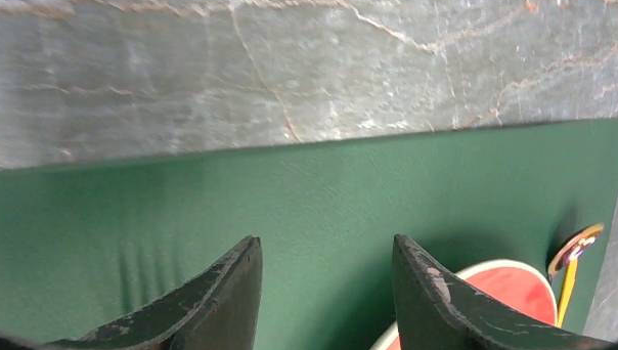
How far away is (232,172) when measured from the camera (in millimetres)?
175

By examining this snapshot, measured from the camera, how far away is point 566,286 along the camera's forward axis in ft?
1.178

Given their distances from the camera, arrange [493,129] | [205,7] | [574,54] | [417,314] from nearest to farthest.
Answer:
1. [417,314]
2. [205,7]
3. [493,129]
4. [574,54]

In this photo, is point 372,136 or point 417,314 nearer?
point 417,314

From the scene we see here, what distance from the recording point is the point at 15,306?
0.480 ft

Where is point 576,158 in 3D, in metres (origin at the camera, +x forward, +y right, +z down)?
(0.317, 0.199, -0.013)

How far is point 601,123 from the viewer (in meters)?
0.325

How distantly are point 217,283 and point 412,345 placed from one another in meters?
0.051

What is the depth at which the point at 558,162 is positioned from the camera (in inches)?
11.94

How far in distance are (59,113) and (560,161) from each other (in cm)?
30.4

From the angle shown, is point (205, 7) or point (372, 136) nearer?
point (205, 7)

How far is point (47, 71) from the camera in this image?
136 millimetres

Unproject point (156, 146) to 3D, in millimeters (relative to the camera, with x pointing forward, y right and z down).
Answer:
(158, -53, -10)

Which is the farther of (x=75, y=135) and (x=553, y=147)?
(x=553, y=147)

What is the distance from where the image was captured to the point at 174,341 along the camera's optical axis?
2.70 inches

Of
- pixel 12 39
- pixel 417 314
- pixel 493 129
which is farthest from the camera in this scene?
pixel 493 129

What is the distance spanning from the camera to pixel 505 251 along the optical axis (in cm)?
29.8

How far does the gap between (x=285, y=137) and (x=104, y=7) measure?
0.256 ft

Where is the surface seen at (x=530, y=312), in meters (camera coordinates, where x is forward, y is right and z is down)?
(0.297, 0.155, 0.096)

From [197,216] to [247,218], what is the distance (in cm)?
2.1

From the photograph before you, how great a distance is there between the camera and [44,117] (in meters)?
0.139

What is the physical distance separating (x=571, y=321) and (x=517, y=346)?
1.341ft

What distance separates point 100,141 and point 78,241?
35mm
